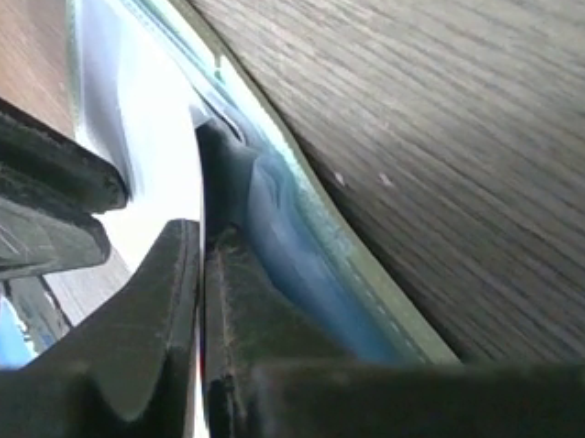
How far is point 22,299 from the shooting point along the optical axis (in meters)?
0.512

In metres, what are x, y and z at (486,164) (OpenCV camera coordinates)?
(0.023, -0.007, 0.095)

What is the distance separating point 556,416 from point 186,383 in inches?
1.77

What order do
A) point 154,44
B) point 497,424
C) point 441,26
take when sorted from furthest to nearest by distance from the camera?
point 154,44, point 441,26, point 497,424

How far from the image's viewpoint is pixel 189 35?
14.1cm

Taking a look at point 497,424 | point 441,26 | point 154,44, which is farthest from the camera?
point 154,44

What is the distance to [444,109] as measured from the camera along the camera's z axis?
98 millimetres

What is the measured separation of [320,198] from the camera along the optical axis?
0.125 meters

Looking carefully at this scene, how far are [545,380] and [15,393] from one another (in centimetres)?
2.2

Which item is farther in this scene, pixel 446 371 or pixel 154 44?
pixel 154 44

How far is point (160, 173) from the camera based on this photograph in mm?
172

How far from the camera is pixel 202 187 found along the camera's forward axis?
15.1 centimetres

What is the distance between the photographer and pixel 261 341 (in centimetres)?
8.8

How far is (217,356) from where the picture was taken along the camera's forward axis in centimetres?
8.4

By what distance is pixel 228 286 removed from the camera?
0.349 ft

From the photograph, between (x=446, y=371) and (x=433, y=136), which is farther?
(x=433, y=136)

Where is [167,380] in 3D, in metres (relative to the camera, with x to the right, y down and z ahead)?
(-0.012, 0.015, 0.076)

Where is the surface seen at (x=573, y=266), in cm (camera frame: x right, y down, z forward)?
(3.0, 0.5, 9.1)

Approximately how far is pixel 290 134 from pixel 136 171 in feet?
0.215

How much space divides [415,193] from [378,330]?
0.081ft

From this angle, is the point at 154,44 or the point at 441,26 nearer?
the point at 441,26

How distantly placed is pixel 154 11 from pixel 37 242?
66 mm

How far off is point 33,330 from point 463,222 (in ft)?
1.474
